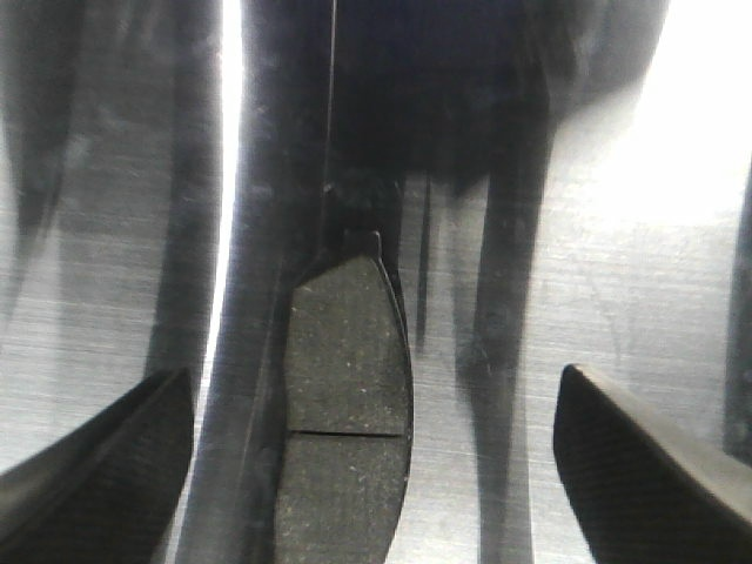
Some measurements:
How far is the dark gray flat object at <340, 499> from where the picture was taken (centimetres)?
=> about 16.6 centimetres
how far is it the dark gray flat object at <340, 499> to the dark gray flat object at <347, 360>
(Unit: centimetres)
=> about 3.9 centimetres
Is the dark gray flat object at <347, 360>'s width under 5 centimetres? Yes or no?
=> yes
